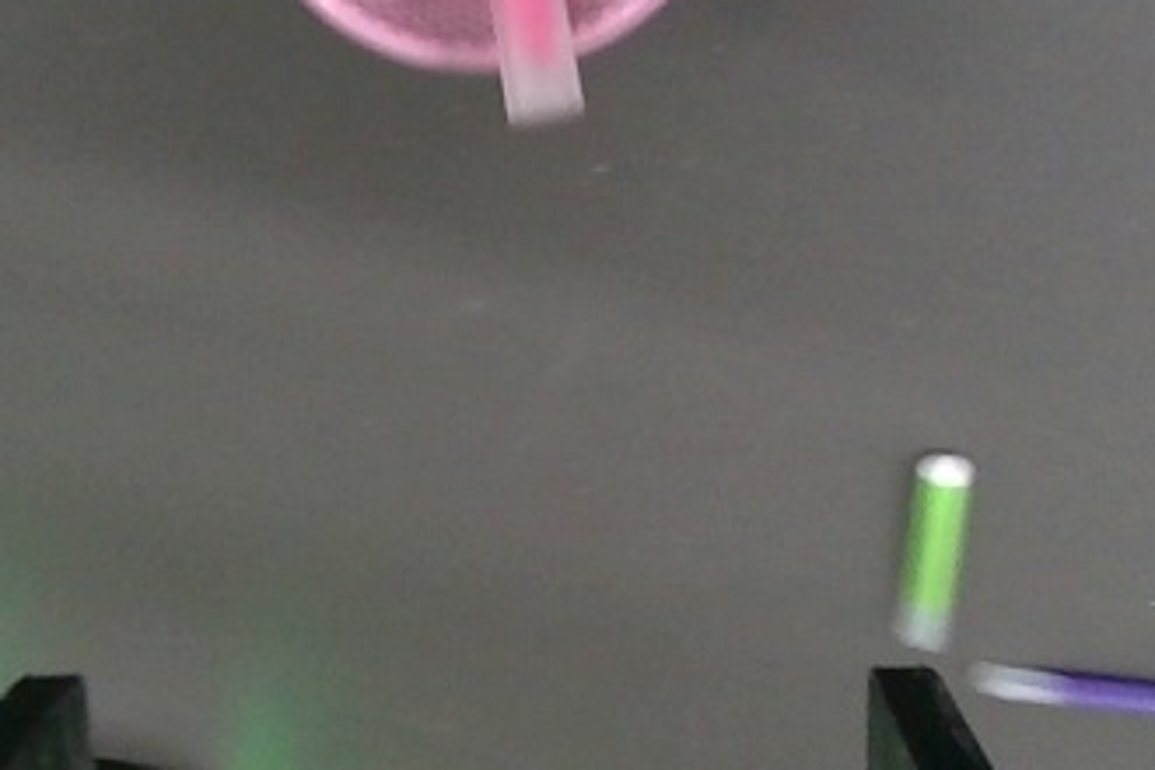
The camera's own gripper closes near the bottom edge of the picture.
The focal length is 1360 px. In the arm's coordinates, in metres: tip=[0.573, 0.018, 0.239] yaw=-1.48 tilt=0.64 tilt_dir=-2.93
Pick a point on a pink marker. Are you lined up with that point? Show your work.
Pink marker: at (540, 78)
Going straight down, the gripper lands at: (447, 63)
Gap right in the image ~ 0.018 m
Gap up in the image ~ 0.002 m
Image right, in the arm's axes = (cos(yaw), sin(yaw)) = (cos(-1.48), sin(-1.48)) = (0.091, -0.996)
Image up, in the arm's axes = (-sin(yaw), cos(yaw)) = (0.996, 0.091)
Move = gap right * image right + gap up * image up = 0.018 * (0.091, -0.996) + 0.002 * (0.996, 0.091) = (0.004, -0.018) m
New position = tip + move = (0.573, 0.018) + (0.004, -0.018) = (0.577, 0.000) m
Length of the move = sqrt(0.004**2 + (-0.018)**2) = 0.018 m
Lined up (within 0.02 m)? 0.018 < 0.02, so yes
